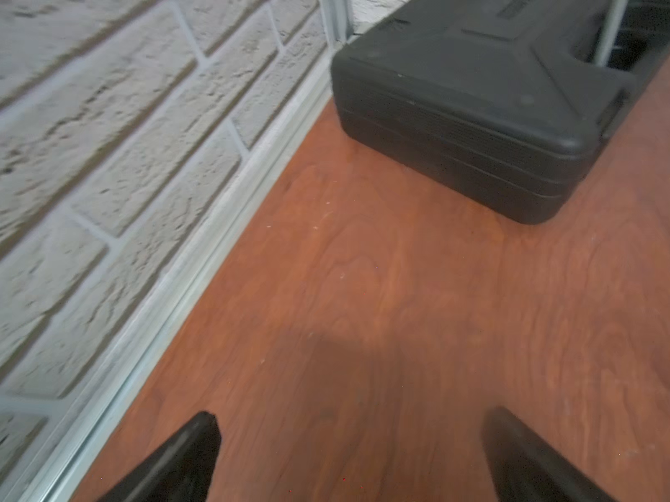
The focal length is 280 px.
how much further back is pixel (175, 426) compared to pixel (627, 371)
Roughly is fine.
Close to 4 cm.
Distance of pixel (175, 426) relative to pixel (247, 128)? Roughly is fine.
27 cm
Find the real distance, not the image one, between pixel (627, 371) and pixel (43, 363). Roughly is fine.
Estimated: 35 cm.
Give me the depth of pixel (247, 128). Roughly is fine.
The camera is 32 cm from pixel (247, 128).
Is pixel (375, 316) further away from the camera than pixel (43, 363)? Reply YES or NO.
NO
Between pixel (375, 316) and pixel (408, 382), how far is it? Roughly is fine.
I'd say 4 cm.
